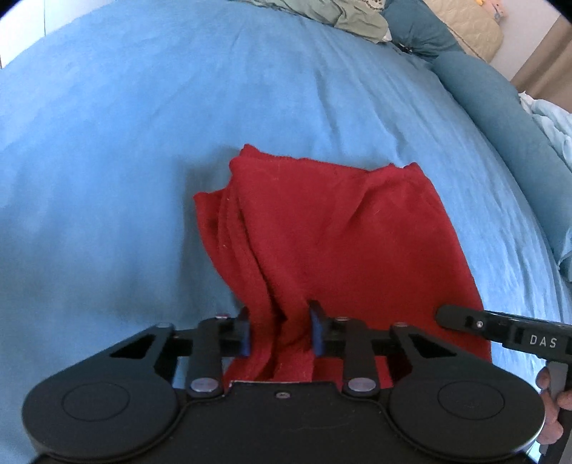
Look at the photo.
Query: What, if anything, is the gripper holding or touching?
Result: It is touching a red cloth, with a fold of it bunched between its jaws.
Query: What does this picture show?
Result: A black gripper is over a crumpled red cloth lying on a blue sheet, with part of a person's hand at the right edge.
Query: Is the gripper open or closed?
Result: The gripper looks mostly closed, with its jaws close together around a fold of material.
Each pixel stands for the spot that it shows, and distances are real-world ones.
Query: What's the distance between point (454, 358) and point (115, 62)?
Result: Estimated: 0.419 metres.
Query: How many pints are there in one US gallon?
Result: There are eight pints in one US gallon.
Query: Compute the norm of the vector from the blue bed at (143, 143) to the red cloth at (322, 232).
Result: approx 0.163 metres
